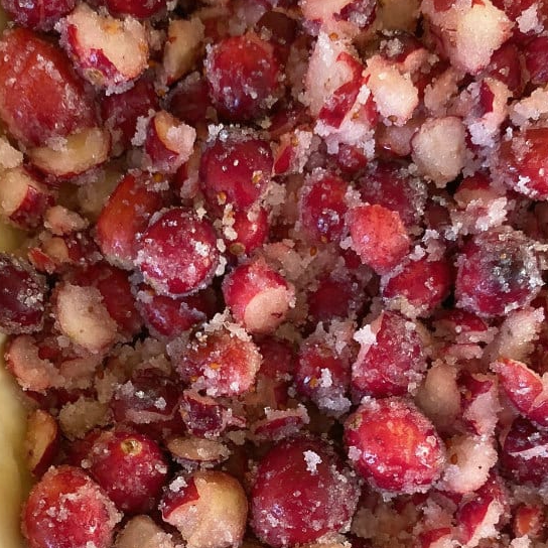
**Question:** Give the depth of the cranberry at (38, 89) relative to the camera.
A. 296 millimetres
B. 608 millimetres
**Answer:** A

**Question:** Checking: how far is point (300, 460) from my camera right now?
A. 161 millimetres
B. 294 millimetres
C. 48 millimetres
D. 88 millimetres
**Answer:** B

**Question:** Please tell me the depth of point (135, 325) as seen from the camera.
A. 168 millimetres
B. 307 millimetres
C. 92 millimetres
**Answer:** B

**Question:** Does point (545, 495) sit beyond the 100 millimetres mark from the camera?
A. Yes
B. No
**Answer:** A

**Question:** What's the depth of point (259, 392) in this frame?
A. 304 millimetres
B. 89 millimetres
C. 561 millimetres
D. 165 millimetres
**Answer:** A

